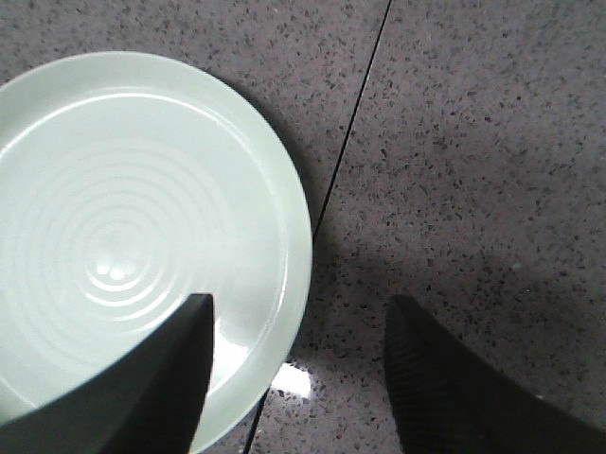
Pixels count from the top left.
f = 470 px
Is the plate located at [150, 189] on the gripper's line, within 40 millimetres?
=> no
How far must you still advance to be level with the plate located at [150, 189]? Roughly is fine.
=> Approx. 11 centimetres.
